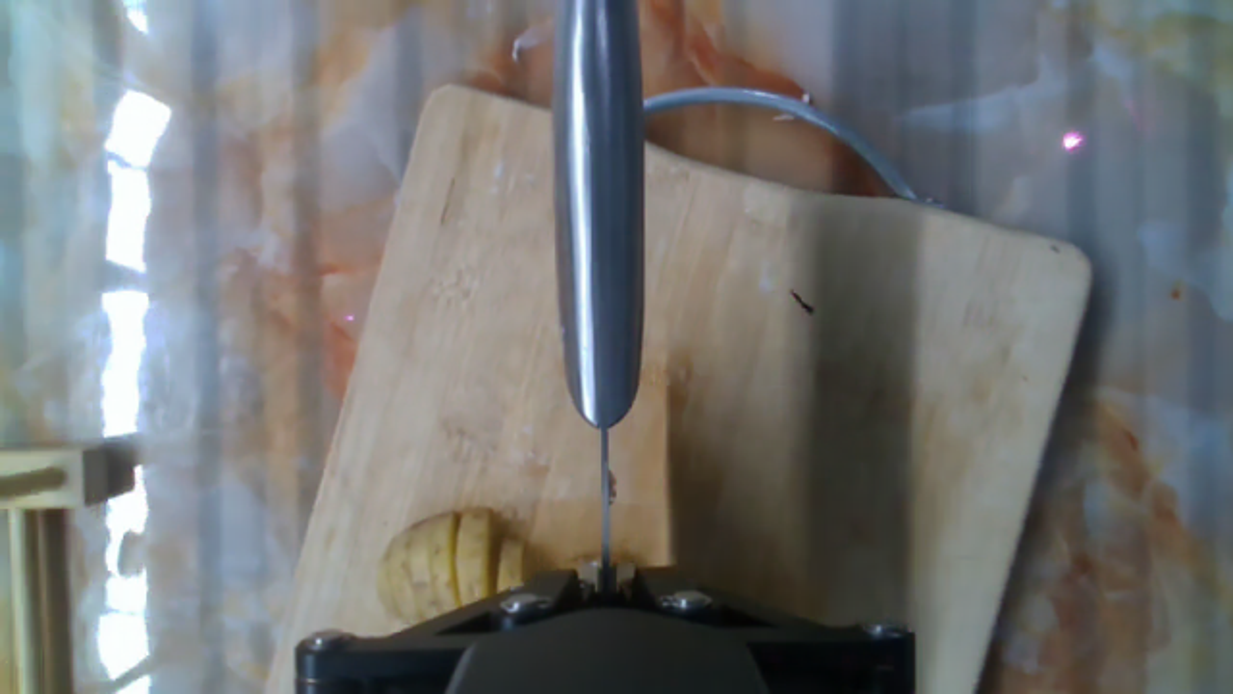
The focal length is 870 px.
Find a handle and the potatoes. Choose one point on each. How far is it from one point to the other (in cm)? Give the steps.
Handle: at (600, 213), depth: about 15.3 cm
Potatoes: at (459, 565), depth: about 28.7 cm
Difference across the image: about 10.9 cm
Depth difference = 28.7 - 15.3 = 13.4 cm
Distance = sqrt(difference across the image^2 + depth difference^2) = sqrt(10.9^2 + 13.4^2) = 17.3 cm
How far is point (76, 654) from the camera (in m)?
0.34
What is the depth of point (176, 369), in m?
0.33
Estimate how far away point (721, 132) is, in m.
0.31
